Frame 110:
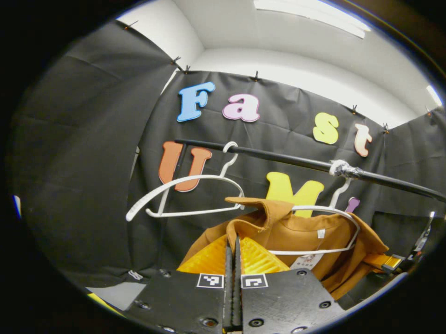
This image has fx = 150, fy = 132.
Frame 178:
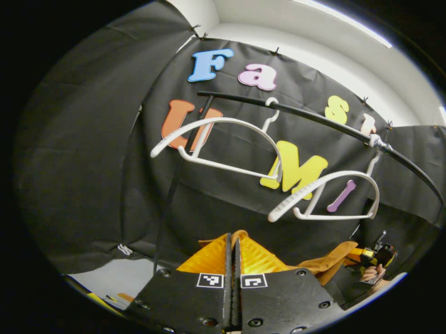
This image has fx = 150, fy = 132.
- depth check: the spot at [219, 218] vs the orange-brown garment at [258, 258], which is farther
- the spot at [219, 218]
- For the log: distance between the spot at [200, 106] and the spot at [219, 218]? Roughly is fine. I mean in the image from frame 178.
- ~0.70 m
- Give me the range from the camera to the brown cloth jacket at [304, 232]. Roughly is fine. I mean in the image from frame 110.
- ~0.18 m
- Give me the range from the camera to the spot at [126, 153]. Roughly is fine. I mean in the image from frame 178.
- ~0.73 m
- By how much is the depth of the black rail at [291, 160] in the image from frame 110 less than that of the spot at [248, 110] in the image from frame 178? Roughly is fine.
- 0.46 m
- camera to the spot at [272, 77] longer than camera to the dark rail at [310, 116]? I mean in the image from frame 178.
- yes
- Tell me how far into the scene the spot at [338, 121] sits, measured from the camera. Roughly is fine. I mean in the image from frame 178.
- ~0.64 m
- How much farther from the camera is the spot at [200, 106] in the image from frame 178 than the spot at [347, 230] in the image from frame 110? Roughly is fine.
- 0.54 m
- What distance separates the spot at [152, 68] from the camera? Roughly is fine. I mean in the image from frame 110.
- ~0.72 m
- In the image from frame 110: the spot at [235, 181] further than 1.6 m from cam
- no
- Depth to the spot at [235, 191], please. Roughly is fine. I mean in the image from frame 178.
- ~0.74 m
